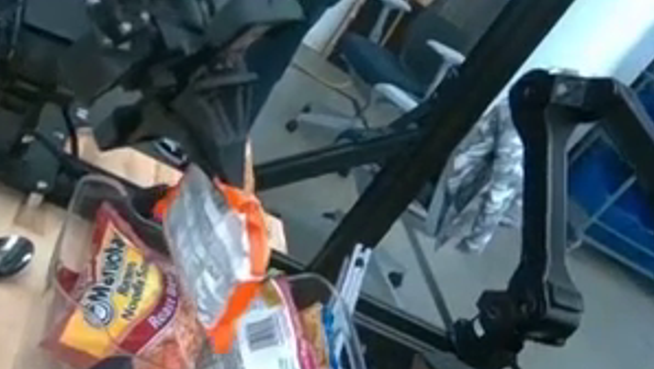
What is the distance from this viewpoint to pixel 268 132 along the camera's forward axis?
3.50 meters

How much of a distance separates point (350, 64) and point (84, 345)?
3309 mm

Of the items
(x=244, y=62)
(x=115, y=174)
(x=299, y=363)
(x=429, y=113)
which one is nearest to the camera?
(x=244, y=62)

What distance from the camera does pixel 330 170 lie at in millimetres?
702

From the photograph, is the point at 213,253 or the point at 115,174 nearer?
the point at 213,253

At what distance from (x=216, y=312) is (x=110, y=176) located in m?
0.34

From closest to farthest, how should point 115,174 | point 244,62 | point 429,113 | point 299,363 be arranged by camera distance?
point 244,62 → point 299,363 → point 429,113 → point 115,174

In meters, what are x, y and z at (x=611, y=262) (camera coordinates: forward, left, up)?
(5.508, -2.043, -0.586)

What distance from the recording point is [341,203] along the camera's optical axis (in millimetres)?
3371

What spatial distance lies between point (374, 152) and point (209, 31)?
30.6 cm

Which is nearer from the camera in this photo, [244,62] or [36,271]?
[244,62]

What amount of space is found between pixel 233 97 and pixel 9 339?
0.816 feet

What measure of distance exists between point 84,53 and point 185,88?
68mm

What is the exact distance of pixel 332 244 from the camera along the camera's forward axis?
75.6 cm

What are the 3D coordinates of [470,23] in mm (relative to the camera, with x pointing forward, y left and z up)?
(3980, -726, 830)

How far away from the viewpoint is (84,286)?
0.47 metres

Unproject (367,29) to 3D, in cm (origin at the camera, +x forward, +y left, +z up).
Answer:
(396.3, -19.4, 81.1)

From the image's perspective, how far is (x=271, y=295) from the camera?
0.58 metres

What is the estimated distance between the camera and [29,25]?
586 millimetres

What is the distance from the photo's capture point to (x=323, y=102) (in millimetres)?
3996

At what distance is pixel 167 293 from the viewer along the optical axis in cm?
50.5

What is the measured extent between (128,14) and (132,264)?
17.7cm
